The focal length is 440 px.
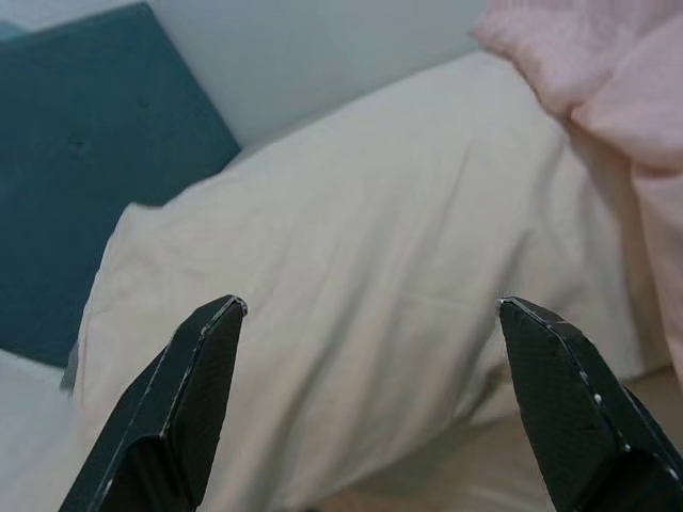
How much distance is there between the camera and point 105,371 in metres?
0.311

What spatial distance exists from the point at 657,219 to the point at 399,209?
140 millimetres

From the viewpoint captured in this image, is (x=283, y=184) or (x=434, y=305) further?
(x=283, y=184)

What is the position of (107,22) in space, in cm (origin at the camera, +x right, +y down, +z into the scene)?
(-46.0, -45.0, 83.8)

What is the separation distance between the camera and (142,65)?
88.5cm

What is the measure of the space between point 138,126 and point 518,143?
79.9cm

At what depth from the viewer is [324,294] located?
26.6 centimetres

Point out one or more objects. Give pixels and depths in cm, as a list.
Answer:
- cream pillow [352,298]: 26.0 cm

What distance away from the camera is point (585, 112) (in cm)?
26.9

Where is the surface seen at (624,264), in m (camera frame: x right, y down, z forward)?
(0.158, 0.005, 0.243)

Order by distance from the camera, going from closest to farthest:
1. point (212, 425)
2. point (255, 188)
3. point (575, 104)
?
point (212, 425), point (575, 104), point (255, 188)

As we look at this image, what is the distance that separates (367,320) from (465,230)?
80 millimetres

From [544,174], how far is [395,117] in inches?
5.53

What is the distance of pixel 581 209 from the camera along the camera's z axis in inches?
9.86

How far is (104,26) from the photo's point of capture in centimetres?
83.3

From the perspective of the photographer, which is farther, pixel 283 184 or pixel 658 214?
pixel 283 184

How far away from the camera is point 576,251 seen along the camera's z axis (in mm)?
246

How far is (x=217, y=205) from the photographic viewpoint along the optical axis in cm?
37.7
